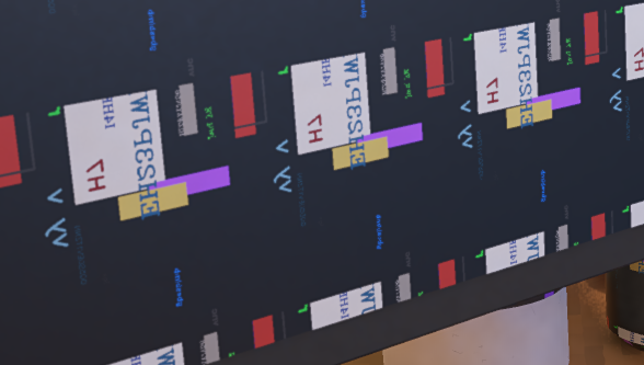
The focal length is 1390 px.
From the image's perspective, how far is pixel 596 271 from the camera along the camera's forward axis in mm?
405

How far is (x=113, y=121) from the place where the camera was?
0.303 meters

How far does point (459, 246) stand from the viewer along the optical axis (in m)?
0.370

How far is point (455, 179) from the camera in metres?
0.366

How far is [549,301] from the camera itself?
62.3cm

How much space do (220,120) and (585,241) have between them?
0.431 feet

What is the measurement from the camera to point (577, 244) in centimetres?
39.9

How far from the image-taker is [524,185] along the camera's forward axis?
382 millimetres

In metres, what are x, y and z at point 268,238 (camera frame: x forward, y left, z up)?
(0.332, 0.013, -0.013)

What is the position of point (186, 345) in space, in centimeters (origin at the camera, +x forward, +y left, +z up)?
(32.3, 3.1, -3.8)

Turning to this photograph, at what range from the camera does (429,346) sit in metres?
0.621

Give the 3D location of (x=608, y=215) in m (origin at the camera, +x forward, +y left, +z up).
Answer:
(0.404, -0.084, -0.010)

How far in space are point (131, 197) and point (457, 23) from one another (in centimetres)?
10.2

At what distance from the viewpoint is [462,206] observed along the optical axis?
36.9cm
